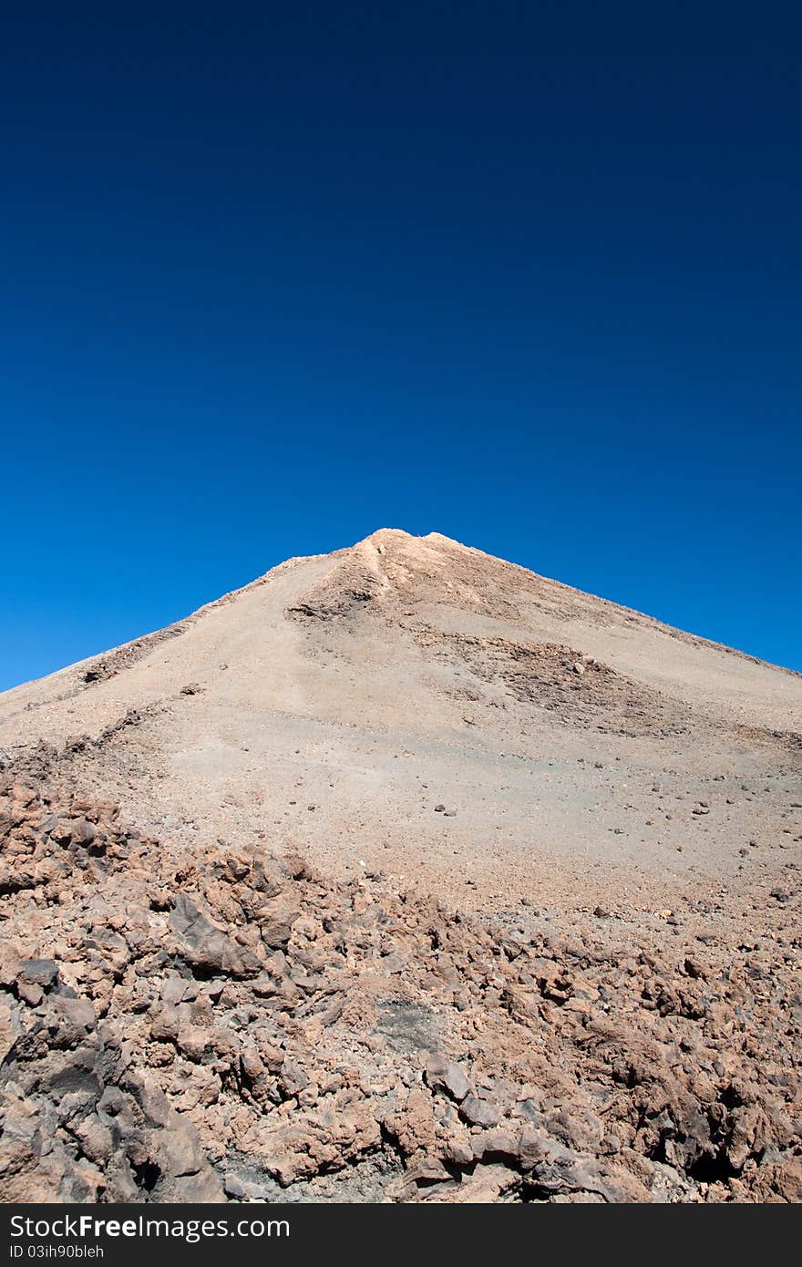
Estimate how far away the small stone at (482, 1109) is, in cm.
532.4
